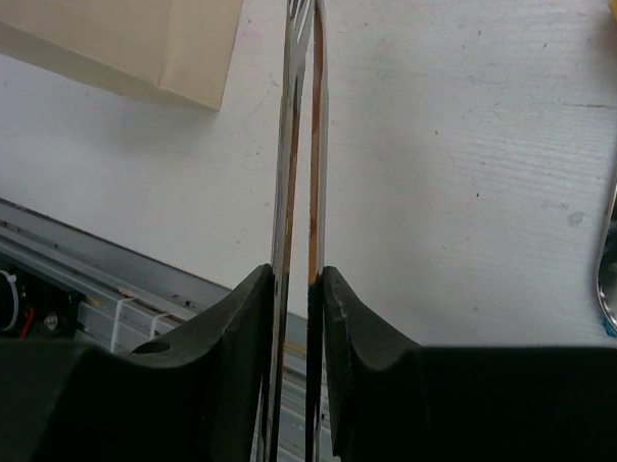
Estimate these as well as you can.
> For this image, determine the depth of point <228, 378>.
3.1 in
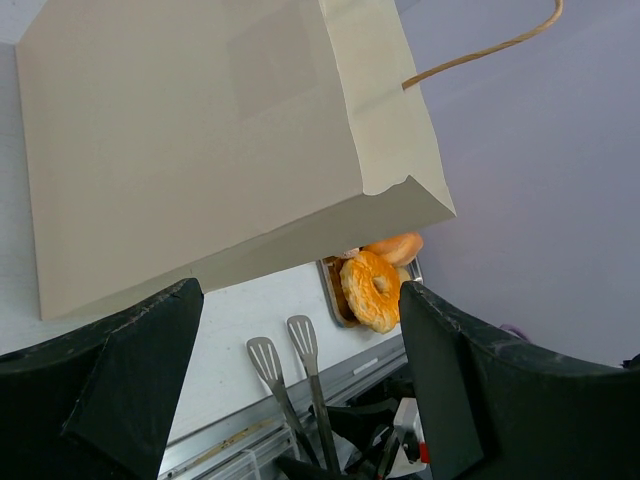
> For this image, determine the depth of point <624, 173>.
26.8 in
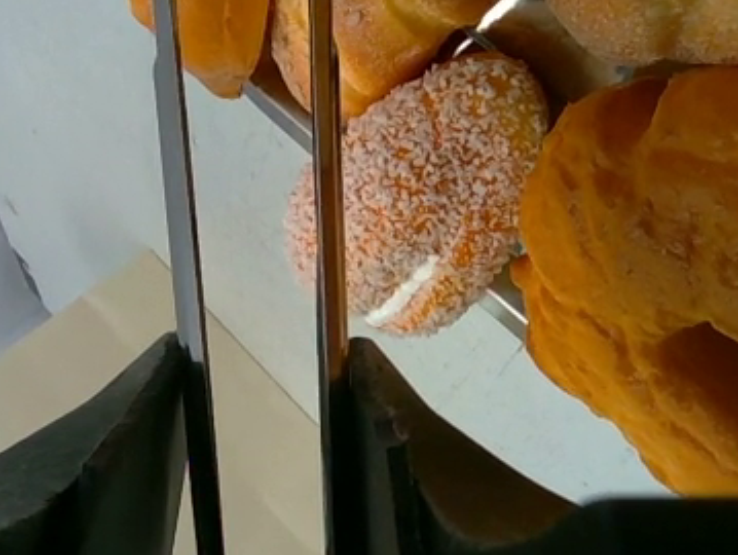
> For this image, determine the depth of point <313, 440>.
20.5 in
